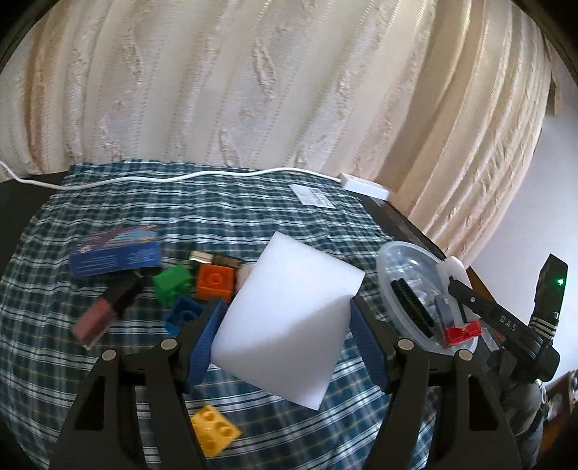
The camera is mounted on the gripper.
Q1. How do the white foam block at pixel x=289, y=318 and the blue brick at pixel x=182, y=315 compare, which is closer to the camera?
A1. The white foam block is nearer.

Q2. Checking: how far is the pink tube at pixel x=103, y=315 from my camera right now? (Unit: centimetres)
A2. Estimated at 13.5 cm.

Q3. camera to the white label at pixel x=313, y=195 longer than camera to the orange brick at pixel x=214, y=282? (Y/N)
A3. Y

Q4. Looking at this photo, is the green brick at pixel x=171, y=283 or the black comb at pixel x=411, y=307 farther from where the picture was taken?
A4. The black comb, I'd say.

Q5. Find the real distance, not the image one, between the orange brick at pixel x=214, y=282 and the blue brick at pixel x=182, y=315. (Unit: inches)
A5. It's about 1.9 in.

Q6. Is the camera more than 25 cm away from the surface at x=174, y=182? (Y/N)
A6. Y

